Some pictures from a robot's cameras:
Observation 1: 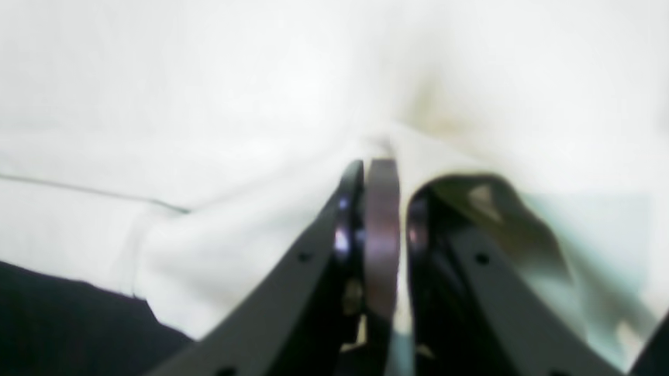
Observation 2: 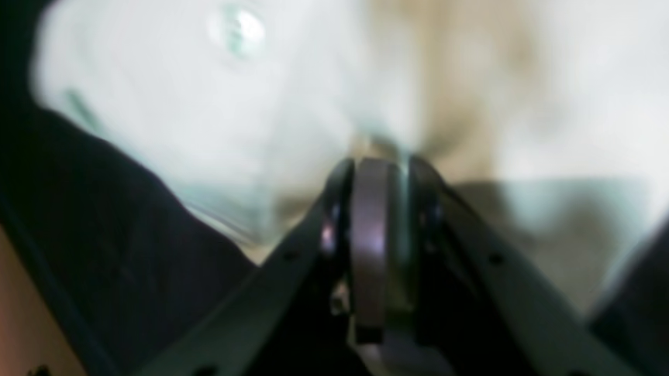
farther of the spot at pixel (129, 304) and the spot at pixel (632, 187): spot at pixel (129, 304)
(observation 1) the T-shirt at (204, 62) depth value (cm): 17.3
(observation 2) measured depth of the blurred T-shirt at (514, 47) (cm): 11.2
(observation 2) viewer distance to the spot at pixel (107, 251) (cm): 23.7
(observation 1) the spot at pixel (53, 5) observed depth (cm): 20.2
